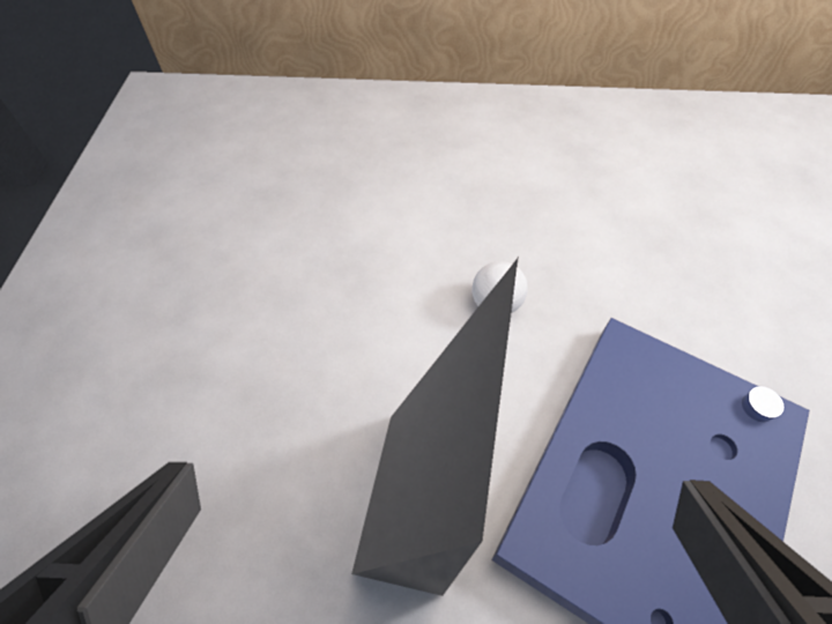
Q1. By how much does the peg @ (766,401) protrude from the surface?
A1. 0.9 centimeters

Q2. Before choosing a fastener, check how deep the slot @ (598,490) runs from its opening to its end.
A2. 1.7 centimeters

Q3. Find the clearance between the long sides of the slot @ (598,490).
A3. 3.3 centimeters

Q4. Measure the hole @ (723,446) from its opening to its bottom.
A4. 0.6 centimeters

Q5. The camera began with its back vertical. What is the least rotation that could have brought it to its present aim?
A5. 57°

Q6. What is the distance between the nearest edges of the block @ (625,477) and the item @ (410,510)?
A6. 2.4 centimeters

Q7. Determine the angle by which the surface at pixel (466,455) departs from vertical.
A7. 16°

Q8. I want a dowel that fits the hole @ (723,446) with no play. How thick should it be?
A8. 1.6 centimeters

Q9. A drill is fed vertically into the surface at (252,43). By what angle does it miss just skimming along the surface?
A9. 0°

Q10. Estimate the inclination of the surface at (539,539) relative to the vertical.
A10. 90°

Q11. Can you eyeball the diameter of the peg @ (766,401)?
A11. 1.9 centimeters

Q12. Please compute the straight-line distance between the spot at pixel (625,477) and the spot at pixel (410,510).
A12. 16.9 centimeters

